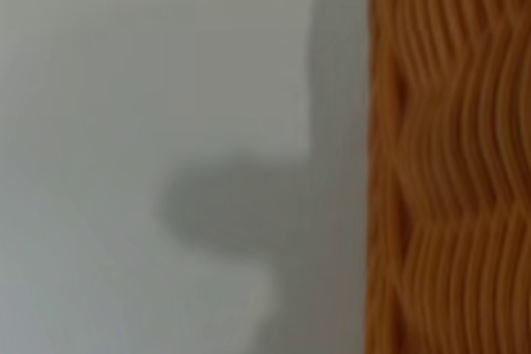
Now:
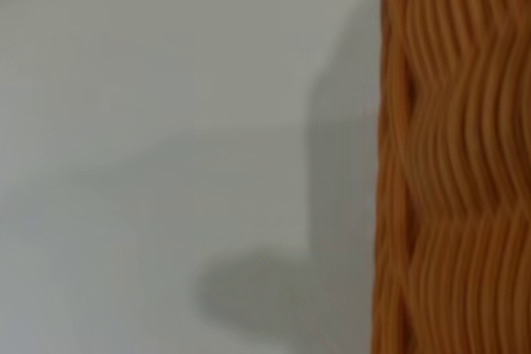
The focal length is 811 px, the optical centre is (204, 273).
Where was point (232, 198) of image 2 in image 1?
[182, 72]
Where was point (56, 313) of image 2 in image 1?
out of view
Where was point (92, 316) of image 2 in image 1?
[8, 213]
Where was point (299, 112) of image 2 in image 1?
out of view
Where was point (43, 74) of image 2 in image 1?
out of view
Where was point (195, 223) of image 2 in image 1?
[136, 102]
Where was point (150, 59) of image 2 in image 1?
out of view
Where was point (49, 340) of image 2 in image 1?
out of view
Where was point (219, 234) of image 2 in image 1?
[165, 116]
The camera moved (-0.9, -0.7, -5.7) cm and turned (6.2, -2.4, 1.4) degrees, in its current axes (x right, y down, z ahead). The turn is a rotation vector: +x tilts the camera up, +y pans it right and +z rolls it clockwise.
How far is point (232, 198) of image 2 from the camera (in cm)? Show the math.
In image 1: (182, 72)
Lens distortion: small
Without the rotation = (182, 72) rotated by (-6.2, 2.4, -1.4) degrees = (212, 163)
Shift in y = 163 - 198 = -35 px
Pixels from centre = 163 - 273 = -110 px
Depth = (focal length * move down - pixels from centre * move ahead) / shift = (811 * (-0.7) - (-110) * (-5.7)) / (-35) = (-567.7 - 627) / (-35) = -1194.7 / (-35) = 34.1 cm
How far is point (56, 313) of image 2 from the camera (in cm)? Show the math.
In image 1: out of view, so can't triangulate
Depth by eye: about 35.0 cm
